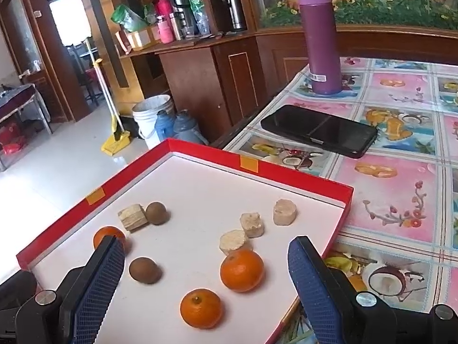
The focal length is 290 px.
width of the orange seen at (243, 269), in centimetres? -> About 3 centimetres.
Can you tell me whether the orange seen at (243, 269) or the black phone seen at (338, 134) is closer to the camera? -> That would be the orange.
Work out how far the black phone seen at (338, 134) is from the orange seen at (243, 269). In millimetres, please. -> That's roughly 254 millimetres.
